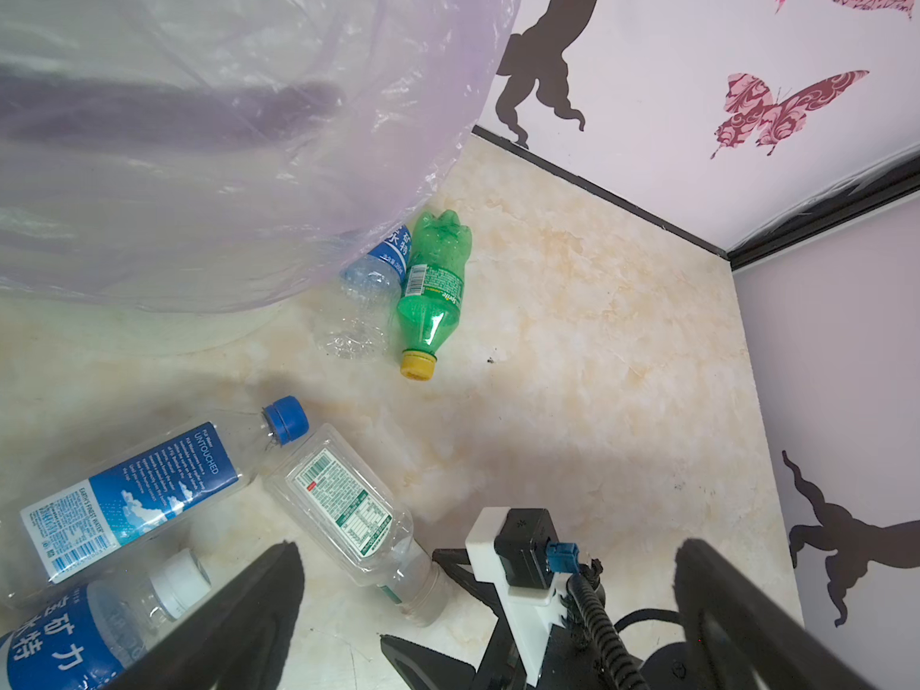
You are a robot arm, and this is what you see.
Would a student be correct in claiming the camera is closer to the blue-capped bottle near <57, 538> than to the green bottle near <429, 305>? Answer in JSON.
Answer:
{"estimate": "yes"}
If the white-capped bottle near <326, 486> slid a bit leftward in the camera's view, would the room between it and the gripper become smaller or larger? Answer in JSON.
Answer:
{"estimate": "larger"}
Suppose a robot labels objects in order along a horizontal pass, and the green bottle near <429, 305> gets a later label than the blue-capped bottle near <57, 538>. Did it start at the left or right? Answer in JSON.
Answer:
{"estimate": "left"}
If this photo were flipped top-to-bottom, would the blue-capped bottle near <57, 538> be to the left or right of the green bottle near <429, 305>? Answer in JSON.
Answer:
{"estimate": "left"}
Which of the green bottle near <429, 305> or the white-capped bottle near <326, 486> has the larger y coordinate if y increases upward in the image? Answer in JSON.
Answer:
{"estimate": "the green bottle"}
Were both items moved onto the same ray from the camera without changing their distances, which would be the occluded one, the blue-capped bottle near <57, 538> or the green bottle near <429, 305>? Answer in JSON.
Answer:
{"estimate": "the green bottle"}
